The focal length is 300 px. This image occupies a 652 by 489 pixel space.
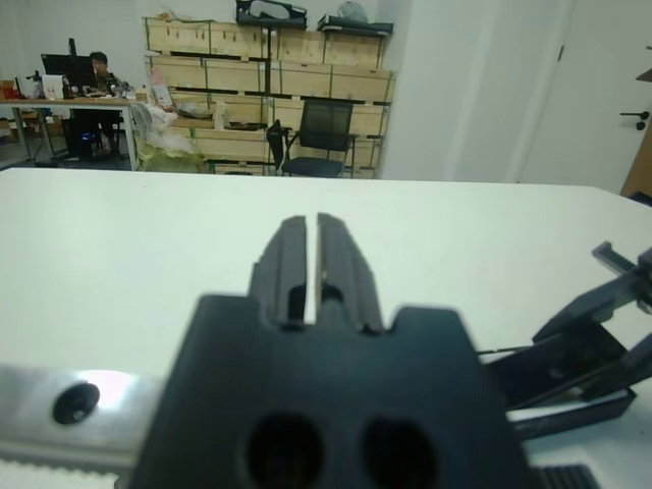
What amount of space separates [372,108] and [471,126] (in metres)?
0.71

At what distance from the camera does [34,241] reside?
1.131 ft

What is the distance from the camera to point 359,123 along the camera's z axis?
227.9 cm

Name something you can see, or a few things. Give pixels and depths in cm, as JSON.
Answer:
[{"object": "person", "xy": [100, 68], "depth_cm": 265.0}, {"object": "chair", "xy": [326, 134], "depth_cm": 208.0}]

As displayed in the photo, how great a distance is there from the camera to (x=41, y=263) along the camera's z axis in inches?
11.99

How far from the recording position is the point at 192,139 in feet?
6.71

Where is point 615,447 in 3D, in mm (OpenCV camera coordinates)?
(177, 116, 162)

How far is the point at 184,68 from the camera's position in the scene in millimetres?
2183

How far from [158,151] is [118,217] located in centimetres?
163.0

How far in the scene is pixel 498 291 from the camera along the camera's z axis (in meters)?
0.30

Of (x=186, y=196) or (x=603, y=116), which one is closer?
(x=186, y=196)

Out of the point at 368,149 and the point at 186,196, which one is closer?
the point at 186,196

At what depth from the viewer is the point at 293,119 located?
227.9cm

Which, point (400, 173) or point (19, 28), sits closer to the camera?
point (400, 173)

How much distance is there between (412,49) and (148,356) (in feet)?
7.60

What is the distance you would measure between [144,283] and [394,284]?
0.24 metres

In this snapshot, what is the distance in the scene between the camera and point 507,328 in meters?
0.26

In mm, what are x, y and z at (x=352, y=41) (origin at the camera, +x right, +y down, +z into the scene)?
(329, -1501, 2200)
